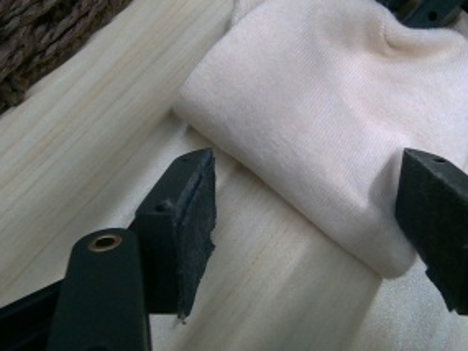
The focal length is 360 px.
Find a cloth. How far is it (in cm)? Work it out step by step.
Position in the image: (325, 87)
Edges: (225, 35), (424, 150)
Apparent size = √((424 − 225)² + (150 − 35)²) = 230 px
Actual size ≈ 6.1 cm
Depth = focal length × actual size ÷ apparent size = 360 × 6.1 ÷ 230 = 9.5 cm
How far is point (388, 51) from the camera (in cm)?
10.1
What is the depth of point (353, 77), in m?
0.10
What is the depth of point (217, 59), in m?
0.09
